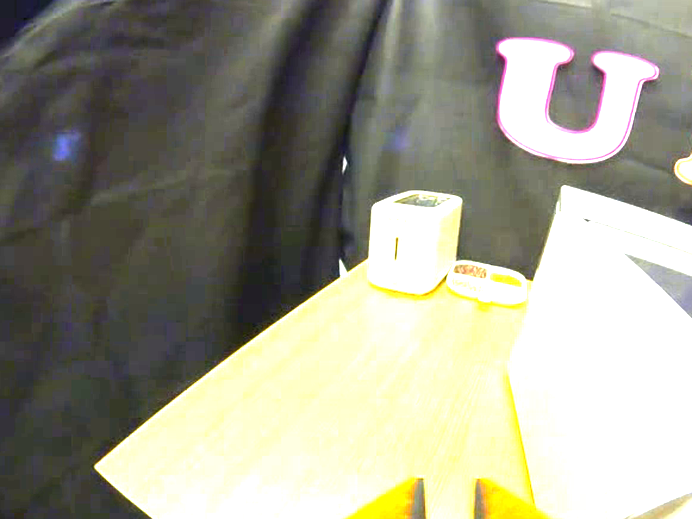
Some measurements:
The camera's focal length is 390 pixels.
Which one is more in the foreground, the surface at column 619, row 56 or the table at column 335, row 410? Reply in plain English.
The table at column 335, row 410, by the look of it.
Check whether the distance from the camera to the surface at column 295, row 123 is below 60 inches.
Yes.
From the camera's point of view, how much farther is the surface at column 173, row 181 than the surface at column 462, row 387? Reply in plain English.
Roughly 7.8 inches farther from the camera.
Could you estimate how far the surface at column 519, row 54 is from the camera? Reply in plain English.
Its depth is about 24.9 inches.
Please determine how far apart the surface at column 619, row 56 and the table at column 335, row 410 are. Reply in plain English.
roughly 33.5 inches
